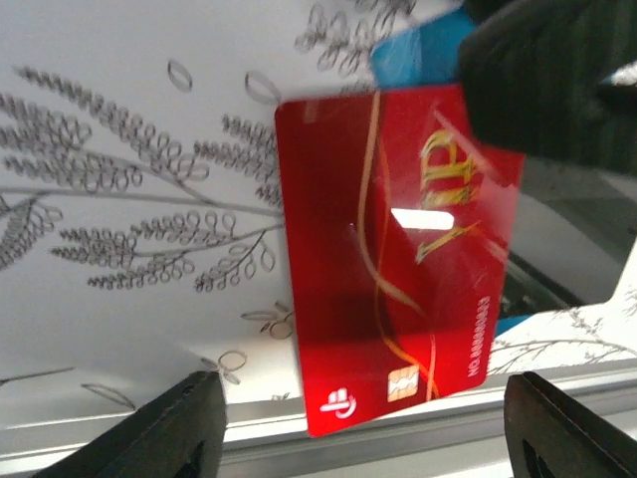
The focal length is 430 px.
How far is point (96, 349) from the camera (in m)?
0.08
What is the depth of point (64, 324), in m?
0.08
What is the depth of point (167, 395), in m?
0.08
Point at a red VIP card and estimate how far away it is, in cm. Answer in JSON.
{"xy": [401, 191], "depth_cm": 9.1}
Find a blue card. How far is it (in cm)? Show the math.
Location: (413, 59)
Opposite edges: (415, 29), (438, 84)
Apparent size = sqrt((438 - 415)^2 + (84 - 29)^2) = 60 px
True size: about 1.1 cm
Distance = focal length * true size / apparent size = 430 * 1.1 / 60 = 7.9 cm
